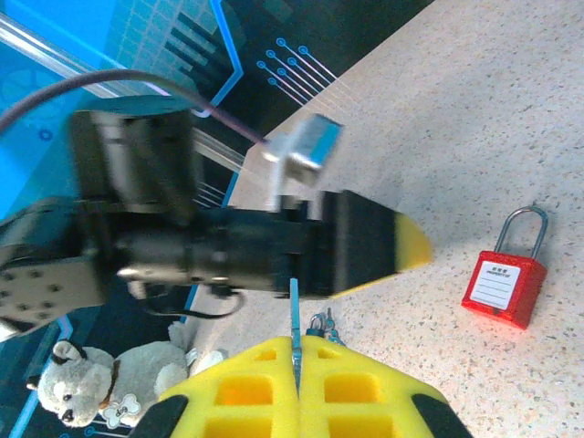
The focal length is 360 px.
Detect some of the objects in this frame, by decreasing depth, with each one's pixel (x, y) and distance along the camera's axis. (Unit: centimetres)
gray plush dog: [78, 384]; 54.5 cm
small metal key: [333, 336]; 38.0 cm
red padlock: [502, 287]; 23.9 cm

